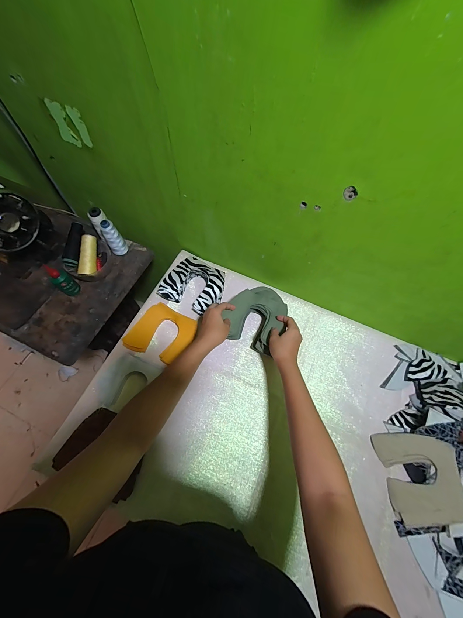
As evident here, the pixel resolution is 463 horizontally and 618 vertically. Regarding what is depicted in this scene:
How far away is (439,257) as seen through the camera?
39.5 centimetres

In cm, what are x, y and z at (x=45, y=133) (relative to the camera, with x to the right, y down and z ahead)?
(-45.7, -43.0, 58.5)

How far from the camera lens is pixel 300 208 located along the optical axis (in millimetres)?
430

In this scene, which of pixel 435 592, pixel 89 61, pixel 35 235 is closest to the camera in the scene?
pixel 89 61

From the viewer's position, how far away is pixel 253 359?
0.596m

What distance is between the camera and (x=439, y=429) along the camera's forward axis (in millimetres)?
505

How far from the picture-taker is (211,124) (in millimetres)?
379

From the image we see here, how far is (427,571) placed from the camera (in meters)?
0.446

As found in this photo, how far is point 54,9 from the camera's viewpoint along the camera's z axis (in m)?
0.353

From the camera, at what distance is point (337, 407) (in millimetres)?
557

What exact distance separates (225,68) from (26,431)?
1.650 meters

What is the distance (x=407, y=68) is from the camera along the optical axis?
0.786ft

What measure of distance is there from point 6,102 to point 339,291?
84.4cm

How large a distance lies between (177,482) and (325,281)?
1.787ft

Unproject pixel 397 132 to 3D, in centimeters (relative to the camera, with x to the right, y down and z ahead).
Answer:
(19.9, -21.2, 28.5)

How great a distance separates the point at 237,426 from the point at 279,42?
629 millimetres

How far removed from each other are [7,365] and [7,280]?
0.990 meters

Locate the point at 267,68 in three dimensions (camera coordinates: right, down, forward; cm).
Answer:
(4.4, -29.5, 29.3)

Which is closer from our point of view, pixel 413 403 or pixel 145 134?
pixel 145 134

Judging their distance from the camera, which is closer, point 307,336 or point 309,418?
point 309,418

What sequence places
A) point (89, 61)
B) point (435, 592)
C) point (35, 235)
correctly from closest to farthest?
1. point (89, 61)
2. point (435, 592)
3. point (35, 235)

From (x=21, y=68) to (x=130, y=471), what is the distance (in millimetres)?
757

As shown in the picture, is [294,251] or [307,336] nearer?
[294,251]
